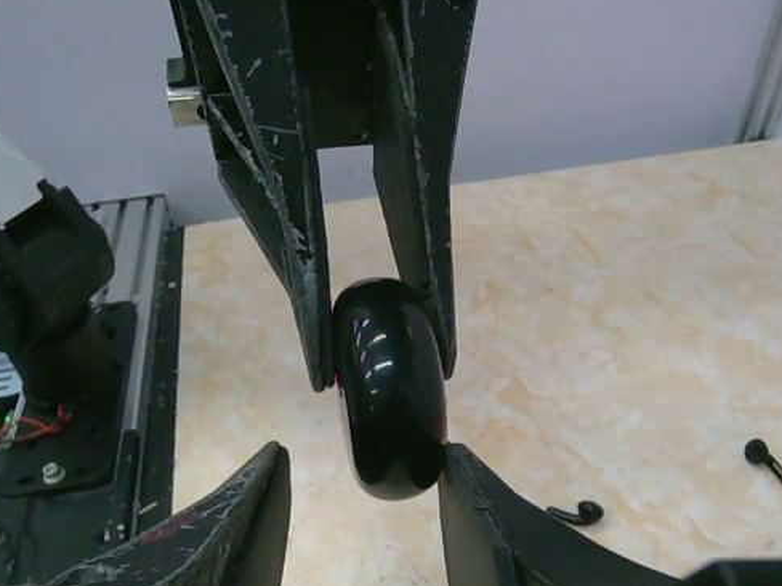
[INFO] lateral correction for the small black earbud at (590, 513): right
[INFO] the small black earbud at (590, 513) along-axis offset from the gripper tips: 0.091 m
